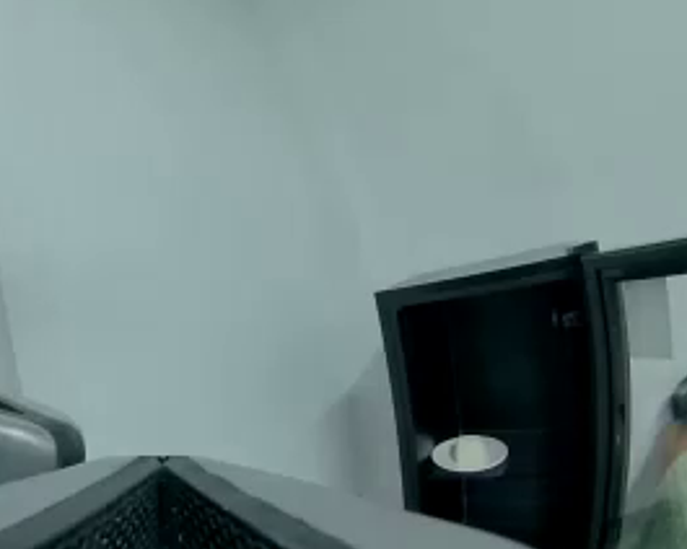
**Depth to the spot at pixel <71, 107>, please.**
62.0 centimetres, roughly.

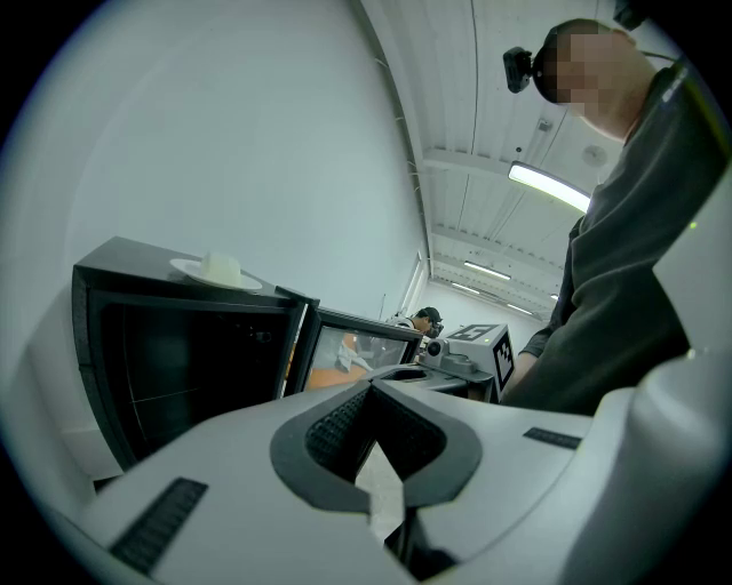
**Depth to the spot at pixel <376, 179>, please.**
138.8 centimetres, roughly.

